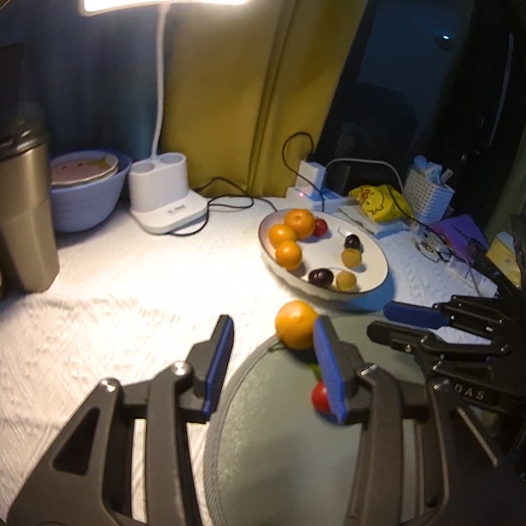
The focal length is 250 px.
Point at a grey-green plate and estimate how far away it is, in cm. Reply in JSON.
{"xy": [277, 464], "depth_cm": 13.1}
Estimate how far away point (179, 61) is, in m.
0.236
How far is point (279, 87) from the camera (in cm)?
31.4
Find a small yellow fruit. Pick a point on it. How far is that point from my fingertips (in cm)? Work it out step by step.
Where the fingertips would meet: pixel (271, 326), depth ≈ 13.1 cm
Small yellow fruit: pixel (295, 320), depth ≈ 19.3 cm
Forward = object depth - fingertip depth = 19.3 - 13.1 = 6.2 cm
Right of the fingertips ≈ 1.8 cm
Down from the fingertips ≈ 1.2 cm
Straight-line distance = √(forward² + right² + down²) = √(6.2² + 1.8² + 1.2²) = 6.6 cm
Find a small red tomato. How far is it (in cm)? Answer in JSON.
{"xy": [319, 393], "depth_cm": 16.3}
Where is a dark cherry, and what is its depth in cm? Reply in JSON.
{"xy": [322, 276], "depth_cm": 26.4}
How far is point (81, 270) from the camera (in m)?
0.218
